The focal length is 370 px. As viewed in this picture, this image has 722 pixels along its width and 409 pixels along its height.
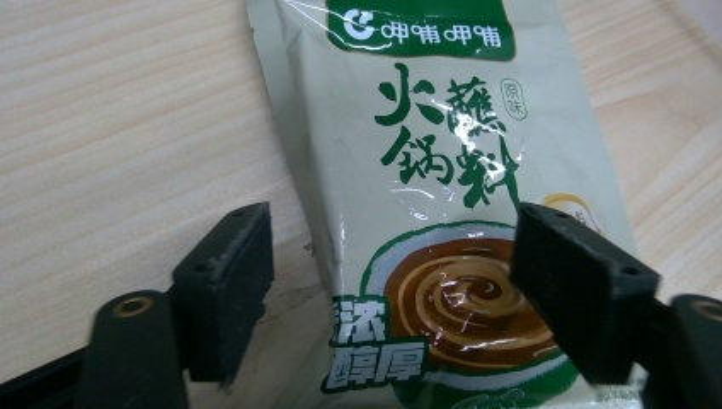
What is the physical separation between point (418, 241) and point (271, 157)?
57 mm

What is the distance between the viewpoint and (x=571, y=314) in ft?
0.243

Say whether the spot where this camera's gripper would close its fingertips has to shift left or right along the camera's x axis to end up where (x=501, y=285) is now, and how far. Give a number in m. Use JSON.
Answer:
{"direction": "right", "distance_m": 0.025}

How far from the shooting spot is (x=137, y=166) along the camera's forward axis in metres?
0.120

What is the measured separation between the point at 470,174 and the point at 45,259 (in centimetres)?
13.2

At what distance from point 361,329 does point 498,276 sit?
3.6 centimetres

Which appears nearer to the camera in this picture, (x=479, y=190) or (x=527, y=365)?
(x=527, y=365)

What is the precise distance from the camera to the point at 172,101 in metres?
0.128

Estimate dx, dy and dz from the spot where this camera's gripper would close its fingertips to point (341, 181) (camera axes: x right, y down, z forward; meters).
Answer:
(-0.015, -0.014, -0.005)

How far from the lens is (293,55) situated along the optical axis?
5.08 inches

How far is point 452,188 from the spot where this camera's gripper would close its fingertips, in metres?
0.023

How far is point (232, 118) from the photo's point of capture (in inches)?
5.01

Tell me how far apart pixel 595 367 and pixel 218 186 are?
0.110 meters

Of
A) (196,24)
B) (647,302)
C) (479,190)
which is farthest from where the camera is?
(196,24)

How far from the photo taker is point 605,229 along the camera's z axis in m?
0.125

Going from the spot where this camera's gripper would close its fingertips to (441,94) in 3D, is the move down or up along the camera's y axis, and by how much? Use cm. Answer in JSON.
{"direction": "up", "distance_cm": 4.6}

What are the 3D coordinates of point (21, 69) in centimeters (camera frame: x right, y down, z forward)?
(-11.7, -4.7, 12.7)

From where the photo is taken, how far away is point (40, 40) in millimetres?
131

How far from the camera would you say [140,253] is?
0.365ft

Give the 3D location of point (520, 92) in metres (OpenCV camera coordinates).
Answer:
(0.060, -0.042, 0.139)

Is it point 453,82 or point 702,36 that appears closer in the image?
point 453,82

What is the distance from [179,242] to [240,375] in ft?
0.143

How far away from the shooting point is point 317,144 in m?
0.114

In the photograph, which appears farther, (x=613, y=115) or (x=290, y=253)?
(x=613, y=115)

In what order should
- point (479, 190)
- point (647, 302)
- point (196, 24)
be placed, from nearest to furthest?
point (647, 302), point (479, 190), point (196, 24)

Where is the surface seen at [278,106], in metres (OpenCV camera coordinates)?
(-0.029, -0.034, 0.128)

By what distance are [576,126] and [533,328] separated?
0.284ft
